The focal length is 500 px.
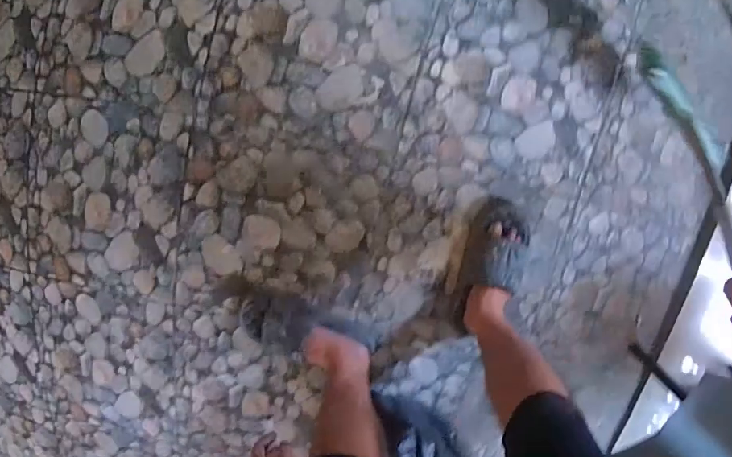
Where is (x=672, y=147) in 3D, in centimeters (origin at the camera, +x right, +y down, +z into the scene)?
(69.2, -20.4, 97.6)

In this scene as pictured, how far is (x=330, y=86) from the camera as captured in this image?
911mm

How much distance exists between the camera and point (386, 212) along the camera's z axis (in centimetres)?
99.8

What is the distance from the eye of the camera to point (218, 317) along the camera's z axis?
40.90 inches

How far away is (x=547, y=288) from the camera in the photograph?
105.6 centimetres

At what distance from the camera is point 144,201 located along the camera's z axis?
3.143 ft

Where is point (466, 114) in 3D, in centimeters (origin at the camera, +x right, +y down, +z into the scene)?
(18.9, -22.4, 93.7)

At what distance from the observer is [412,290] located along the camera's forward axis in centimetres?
104.0

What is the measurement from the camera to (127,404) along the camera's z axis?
1.133 m

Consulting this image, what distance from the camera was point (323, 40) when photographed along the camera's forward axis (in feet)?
2.924

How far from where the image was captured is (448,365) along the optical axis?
112.0 cm

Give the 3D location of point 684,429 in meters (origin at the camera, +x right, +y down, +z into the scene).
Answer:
(0.562, 0.368, 0.708)

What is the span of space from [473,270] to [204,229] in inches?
22.36
